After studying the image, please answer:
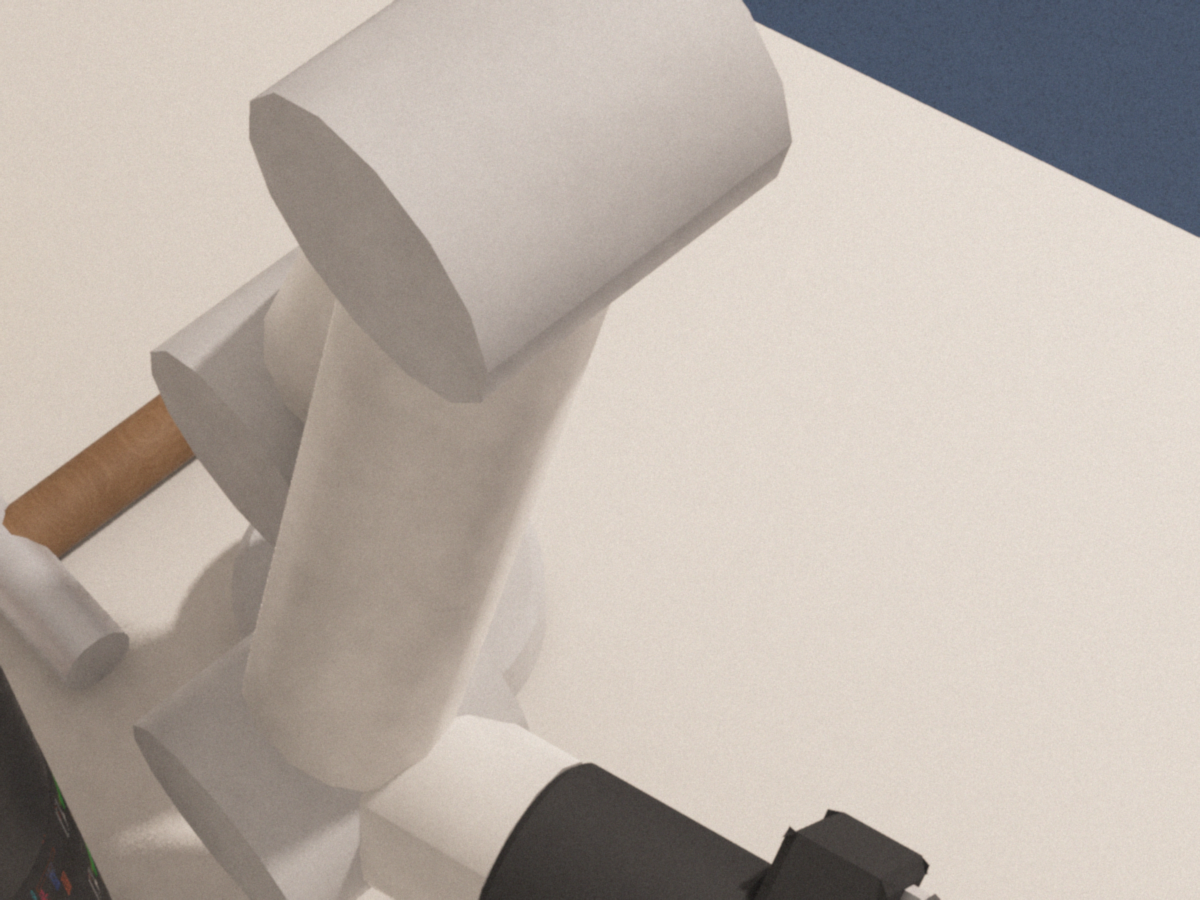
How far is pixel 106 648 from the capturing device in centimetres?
95.7

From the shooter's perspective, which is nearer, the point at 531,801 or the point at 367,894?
the point at 531,801

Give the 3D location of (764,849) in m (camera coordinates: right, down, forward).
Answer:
(0.054, 0.132, 0.937)

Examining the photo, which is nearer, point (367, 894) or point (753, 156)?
point (753, 156)

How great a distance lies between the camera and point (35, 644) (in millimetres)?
958

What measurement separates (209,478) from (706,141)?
1.477 ft

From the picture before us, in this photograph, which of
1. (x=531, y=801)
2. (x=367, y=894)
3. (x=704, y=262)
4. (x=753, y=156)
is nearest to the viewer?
(x=753, y=156)

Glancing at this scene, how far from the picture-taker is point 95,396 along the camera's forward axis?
102.6 cm

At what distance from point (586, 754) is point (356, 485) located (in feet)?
0.96

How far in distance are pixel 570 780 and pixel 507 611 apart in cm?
15.4

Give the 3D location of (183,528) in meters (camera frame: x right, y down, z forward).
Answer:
(-0.147, 0.028, 0.999)

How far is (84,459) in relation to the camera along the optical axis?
98.5 centimetres

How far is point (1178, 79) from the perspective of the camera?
6.844 feet

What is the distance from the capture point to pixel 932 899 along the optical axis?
2.538 feet

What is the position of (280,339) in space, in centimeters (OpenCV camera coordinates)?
(-8.6, -3.0, 76.3)

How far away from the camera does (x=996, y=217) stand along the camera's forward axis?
41.63 inches

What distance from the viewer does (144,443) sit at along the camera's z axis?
3.240 feet

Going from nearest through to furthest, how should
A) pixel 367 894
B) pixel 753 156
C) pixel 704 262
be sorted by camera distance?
pixel 753 156, pixel 367 894, pixel 704 262

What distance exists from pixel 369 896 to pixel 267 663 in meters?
0.18

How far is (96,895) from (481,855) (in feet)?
0.44

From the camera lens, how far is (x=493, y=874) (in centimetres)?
78.4

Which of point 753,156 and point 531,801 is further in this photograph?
point 531,801

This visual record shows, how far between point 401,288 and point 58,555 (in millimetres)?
417
